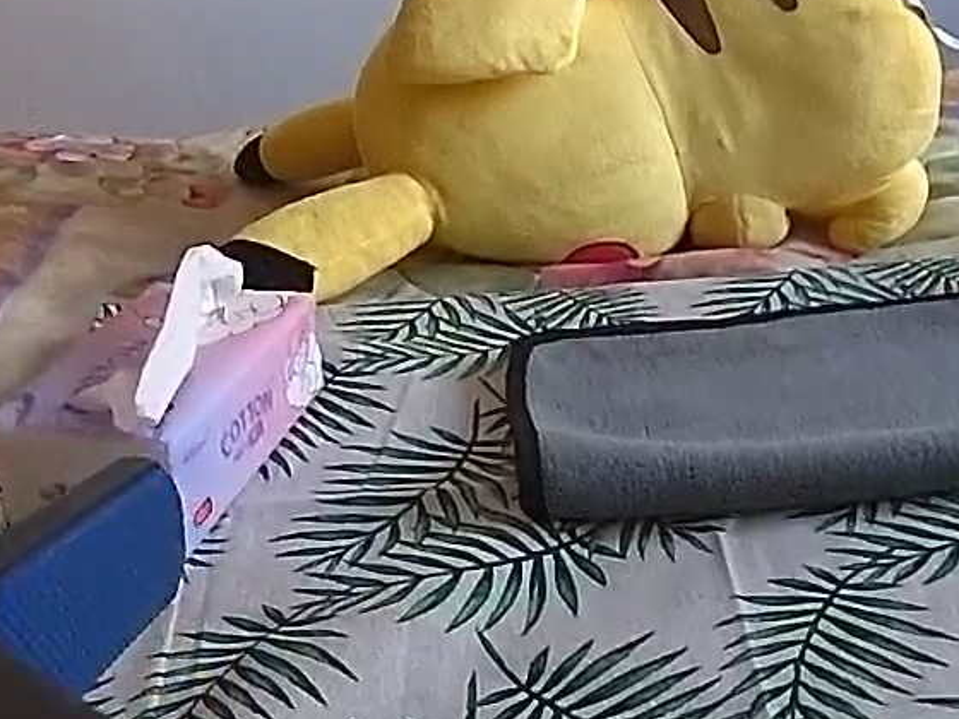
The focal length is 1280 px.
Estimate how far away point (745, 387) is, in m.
0.566
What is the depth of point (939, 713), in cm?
35.9
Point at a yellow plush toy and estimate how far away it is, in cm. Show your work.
Location: (639, 103)
Opposite edges: (353, 88), (943, 84)
Apparent span = sqrt((943 - 353)^2 + (88 - 84)^2) = 590 px
Real span: about 38.2 cm
Depth = focal length * real span / apparent span = 1280 * 38.2 / 590 = 82.9 cm
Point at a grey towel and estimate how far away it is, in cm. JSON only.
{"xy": [848, 399], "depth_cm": 54.2}
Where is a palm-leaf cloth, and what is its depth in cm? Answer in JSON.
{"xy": [639, 632], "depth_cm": 40.9}
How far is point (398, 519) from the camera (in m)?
0.490
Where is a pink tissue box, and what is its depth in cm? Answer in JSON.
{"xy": [232, 399], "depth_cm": 49.8}
